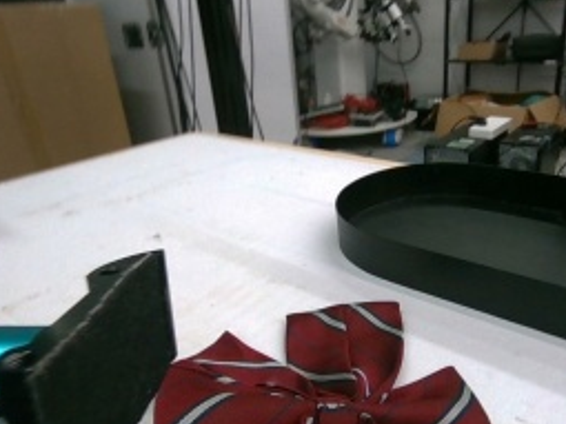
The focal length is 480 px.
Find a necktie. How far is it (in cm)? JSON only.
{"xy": [245, 409], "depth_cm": 16.7}
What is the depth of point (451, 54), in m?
3.224
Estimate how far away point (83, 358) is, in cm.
6.7
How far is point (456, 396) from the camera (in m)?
0.199
